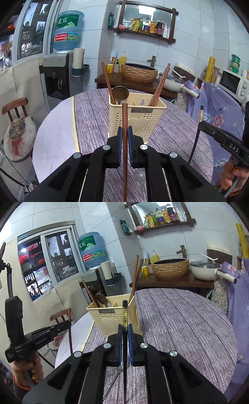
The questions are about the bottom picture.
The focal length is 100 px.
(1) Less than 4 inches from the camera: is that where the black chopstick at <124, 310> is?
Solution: No.
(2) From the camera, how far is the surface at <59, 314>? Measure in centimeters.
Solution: Approx. 76.7 centimeters.
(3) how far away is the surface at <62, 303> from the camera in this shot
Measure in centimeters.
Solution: Approx. 88.0 centimeters.
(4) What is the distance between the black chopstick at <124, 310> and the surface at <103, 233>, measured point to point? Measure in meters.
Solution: Approx. 1.081 meters.
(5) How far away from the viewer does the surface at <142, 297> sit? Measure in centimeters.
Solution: Approx. 57.8 centimeters.
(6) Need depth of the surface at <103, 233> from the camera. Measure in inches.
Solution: Approx. 33.1 inches.
